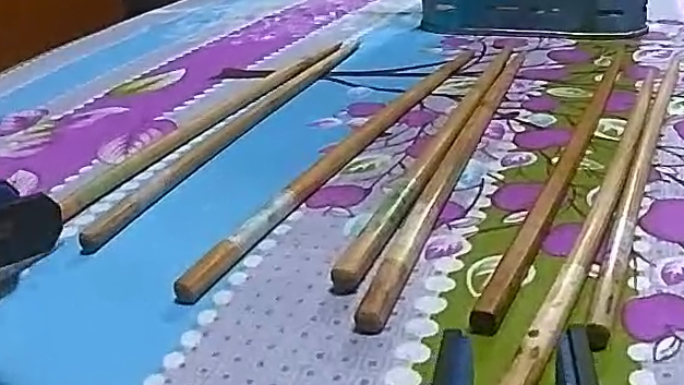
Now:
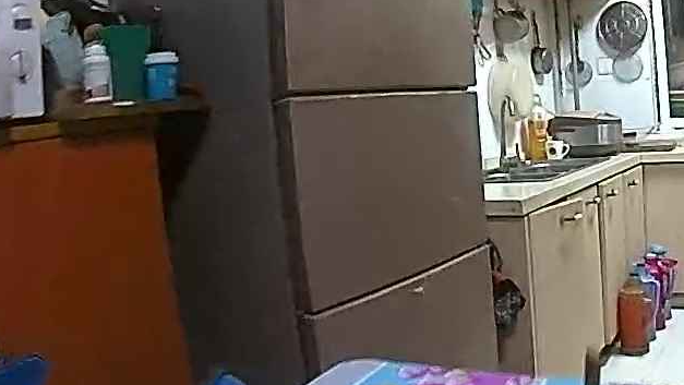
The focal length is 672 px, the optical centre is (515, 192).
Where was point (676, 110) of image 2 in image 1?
out of view
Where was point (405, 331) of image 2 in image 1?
out of view
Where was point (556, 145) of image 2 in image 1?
out of view
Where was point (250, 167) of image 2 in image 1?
out of view
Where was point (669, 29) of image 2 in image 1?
out of view
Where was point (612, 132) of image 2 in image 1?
out of view
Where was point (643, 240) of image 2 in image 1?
out of view
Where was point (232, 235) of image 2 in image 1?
out of view
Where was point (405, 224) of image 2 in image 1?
out of view
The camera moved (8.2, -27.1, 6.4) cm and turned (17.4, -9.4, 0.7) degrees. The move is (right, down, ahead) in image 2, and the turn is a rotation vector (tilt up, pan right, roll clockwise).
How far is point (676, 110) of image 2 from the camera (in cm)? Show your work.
Same point in image 1: out of view, so can't triangulate
Estimated depth ≈ 366.2 cm
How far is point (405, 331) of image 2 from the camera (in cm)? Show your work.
Same point in image 1: out of view, so can't triangulate
Estimated depth ≈ 122.5 cm
